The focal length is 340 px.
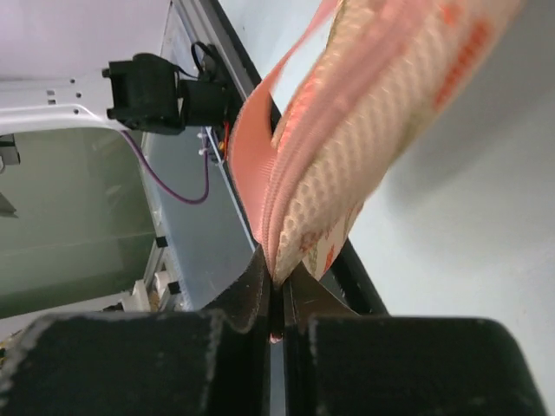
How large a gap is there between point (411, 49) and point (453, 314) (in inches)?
7.68

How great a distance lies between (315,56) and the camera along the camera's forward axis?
330 millimetres

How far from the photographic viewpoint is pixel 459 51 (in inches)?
4.97

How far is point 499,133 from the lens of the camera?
0.665 feet

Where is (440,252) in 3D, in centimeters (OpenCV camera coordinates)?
(11.5, 3.0, 24.4)

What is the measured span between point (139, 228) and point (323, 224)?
1.568 metres

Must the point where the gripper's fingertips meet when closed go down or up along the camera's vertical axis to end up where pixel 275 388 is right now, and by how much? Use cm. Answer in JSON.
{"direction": "down", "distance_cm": 22.1}

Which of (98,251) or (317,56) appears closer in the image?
(317,56)

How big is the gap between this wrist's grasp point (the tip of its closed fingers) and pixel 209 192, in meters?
0.454

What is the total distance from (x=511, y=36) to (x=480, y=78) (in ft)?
0.082

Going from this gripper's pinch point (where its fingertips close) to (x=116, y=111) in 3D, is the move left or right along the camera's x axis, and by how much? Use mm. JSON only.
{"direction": "left", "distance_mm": 190}

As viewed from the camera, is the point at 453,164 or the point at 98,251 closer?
the point at 453,164

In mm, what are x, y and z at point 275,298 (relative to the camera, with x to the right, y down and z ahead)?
(-2, 25, 98)

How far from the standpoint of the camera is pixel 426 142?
9.58 inches

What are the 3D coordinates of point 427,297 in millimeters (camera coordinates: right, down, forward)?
(111, 66, 256)

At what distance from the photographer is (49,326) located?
0.034m

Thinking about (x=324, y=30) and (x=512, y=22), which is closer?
(x=512, y=22)

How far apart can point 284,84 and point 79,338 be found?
378 millimetres

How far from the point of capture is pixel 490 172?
8.24 inches

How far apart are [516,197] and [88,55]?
0.768 m

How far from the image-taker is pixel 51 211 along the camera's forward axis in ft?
4.066

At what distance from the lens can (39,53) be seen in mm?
630

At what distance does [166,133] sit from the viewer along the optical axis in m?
0.442

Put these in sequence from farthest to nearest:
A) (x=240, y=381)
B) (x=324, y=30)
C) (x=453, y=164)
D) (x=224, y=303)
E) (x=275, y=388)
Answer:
1. (x=275, y=388)
2. (x=324, y=30)
3. (x=453, y=164)
4. (x=224, y=303)
5. (x=240, y=381)

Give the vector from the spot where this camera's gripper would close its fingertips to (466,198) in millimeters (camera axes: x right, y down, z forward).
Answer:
(124, -25, 74)

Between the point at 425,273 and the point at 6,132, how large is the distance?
47.0cm

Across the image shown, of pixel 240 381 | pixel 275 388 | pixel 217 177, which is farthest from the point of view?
pixel 217 177
